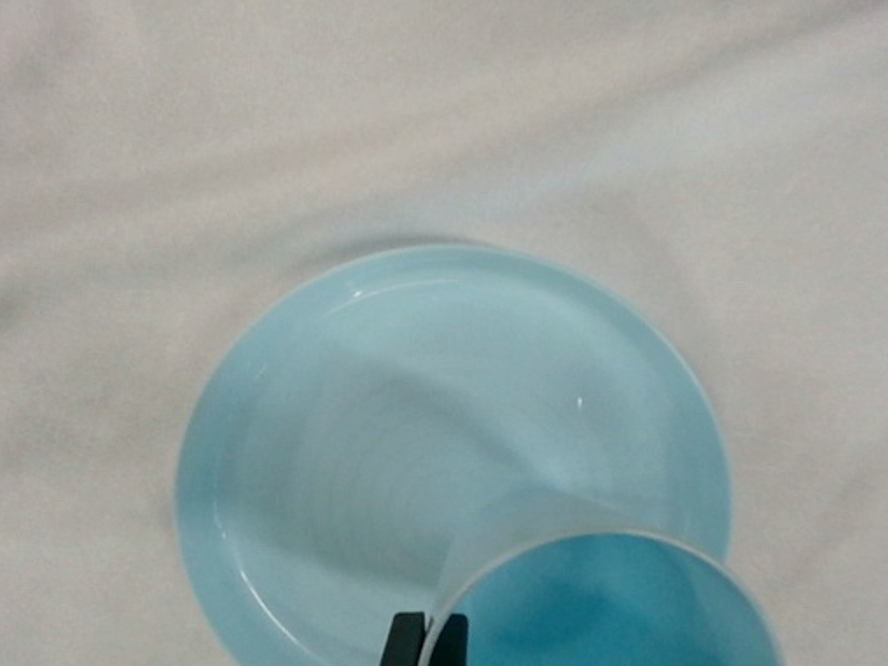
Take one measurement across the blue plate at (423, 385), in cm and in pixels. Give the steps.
Physical size ≈ 18.6 cm
Edges: (179, 537), (680, 359)
Size in pixels = √((680 − 179)² + (537 − 359)²) = 532 px
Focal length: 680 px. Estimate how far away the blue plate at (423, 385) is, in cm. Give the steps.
Depth = focal length × physical size / size in pixels = 680 × 18.6 / 532 = 23.8 cm
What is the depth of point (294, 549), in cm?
24.2
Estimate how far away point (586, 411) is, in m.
0.23
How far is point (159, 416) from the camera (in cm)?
23.3
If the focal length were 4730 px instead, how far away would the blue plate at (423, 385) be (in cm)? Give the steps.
Depth = focal length × physical size / size in pixels = 4730 × 18.6 / 532 = 165.4 cm
